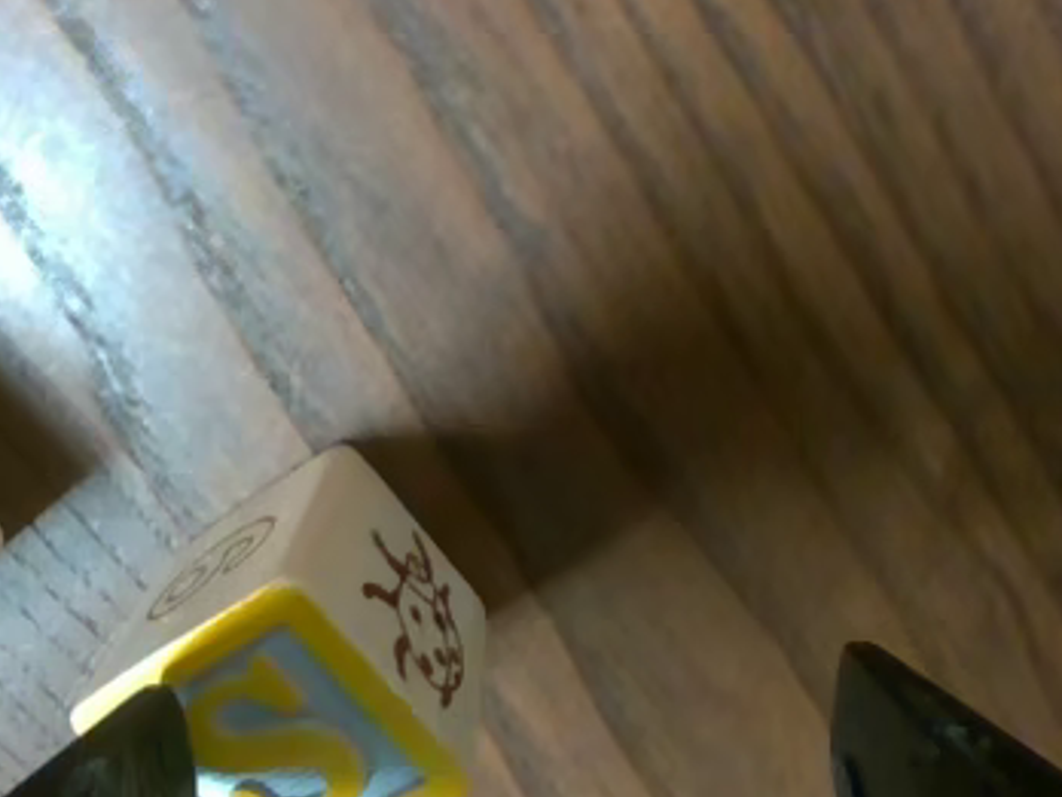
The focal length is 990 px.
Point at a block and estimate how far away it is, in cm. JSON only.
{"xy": [306, 630], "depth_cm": 9.5}
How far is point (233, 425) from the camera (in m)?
0.12
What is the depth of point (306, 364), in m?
0.12
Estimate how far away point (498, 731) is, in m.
0.13
